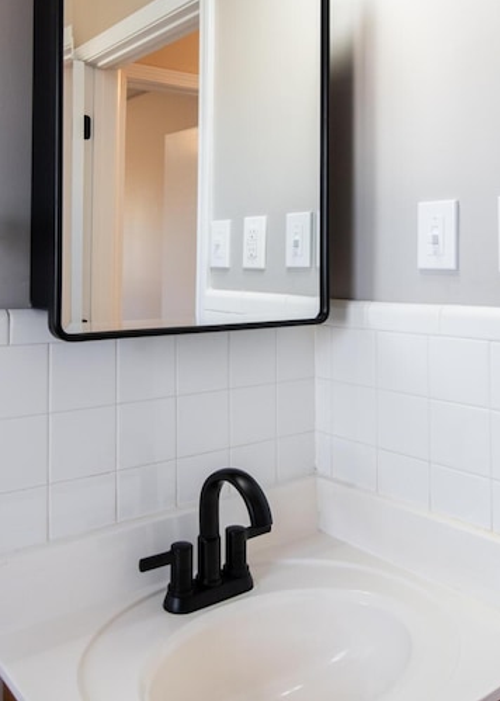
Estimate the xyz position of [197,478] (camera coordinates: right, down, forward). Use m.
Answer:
(-0.10, 0.22, 1.27)

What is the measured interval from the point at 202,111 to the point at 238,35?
0.54 ft

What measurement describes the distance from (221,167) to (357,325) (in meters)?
0.40

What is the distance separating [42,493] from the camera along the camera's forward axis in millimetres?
1090

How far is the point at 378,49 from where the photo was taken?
4.11ft

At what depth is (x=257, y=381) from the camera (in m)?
1.35

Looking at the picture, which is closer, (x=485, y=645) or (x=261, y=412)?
(x=485, y=645)

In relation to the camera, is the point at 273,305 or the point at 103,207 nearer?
the point at 103,207

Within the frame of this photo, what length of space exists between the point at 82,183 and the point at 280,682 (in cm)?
83

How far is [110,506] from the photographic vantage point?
1164mm

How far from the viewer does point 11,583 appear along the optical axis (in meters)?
1.05

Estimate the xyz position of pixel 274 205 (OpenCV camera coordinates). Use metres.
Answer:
(0.05, -0.28, 1.28)

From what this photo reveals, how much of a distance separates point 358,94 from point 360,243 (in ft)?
0.96

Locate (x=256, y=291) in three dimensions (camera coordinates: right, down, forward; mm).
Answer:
(11, -113, 1276)

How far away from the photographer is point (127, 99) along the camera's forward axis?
1.07m

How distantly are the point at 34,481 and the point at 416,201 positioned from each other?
795 millimetres

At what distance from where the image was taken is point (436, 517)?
1236 millimetres

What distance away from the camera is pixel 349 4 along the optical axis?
1299 mm

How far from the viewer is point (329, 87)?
50.9 inches

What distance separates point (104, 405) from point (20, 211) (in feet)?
1.12

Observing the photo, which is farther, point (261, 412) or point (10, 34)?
point (261, 412)
